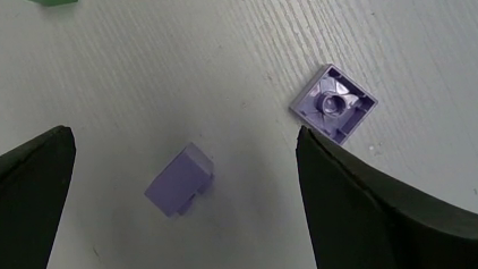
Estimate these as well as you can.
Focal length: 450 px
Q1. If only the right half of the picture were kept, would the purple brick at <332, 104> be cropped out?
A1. no

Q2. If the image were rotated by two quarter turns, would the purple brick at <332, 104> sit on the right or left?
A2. left

